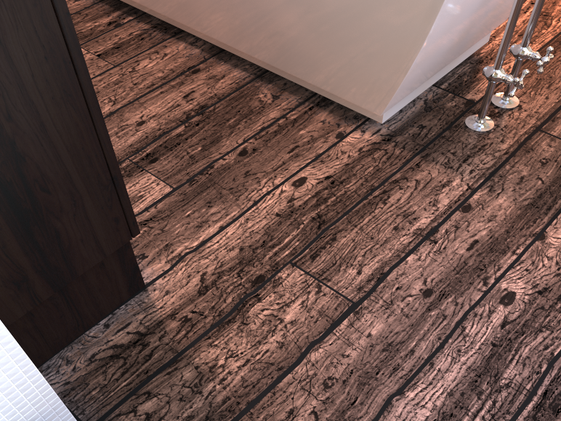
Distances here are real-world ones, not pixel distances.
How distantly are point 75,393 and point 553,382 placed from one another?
1.04 metres

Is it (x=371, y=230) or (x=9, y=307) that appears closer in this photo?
(x=9, y=307)

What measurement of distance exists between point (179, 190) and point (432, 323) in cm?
78

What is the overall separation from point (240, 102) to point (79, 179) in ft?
3.24

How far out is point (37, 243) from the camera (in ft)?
3.89

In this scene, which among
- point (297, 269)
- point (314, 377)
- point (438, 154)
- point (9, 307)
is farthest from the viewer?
point (438, 154)

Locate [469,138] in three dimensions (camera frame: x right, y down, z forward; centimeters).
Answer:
(57, -22, 195)

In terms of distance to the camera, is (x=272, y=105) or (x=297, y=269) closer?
(x=297, y=269)

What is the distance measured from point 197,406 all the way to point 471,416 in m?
0.58

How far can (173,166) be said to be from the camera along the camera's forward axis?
1.88 meters

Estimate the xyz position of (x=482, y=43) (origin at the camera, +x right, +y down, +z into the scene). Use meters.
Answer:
(0.70, -0.57, 2.25)

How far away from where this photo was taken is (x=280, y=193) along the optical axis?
5.90 ft

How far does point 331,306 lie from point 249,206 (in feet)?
1.28

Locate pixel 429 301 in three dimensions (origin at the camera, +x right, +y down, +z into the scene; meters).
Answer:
(0.36, 0.22, 1.54)

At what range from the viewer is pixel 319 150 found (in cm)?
192

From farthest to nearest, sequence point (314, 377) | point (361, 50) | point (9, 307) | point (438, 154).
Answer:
point (438, 154)
point (361, 50)
point (314, 377)
point (9, 307)

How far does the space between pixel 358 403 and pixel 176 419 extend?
15.3 inches

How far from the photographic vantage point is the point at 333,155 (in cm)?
191

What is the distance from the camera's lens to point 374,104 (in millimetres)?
1858

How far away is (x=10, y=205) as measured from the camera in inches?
42.8

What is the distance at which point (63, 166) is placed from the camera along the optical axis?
1.13 m

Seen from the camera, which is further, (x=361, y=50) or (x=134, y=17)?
(x=134, y=17)

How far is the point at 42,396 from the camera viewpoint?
3.45 feet
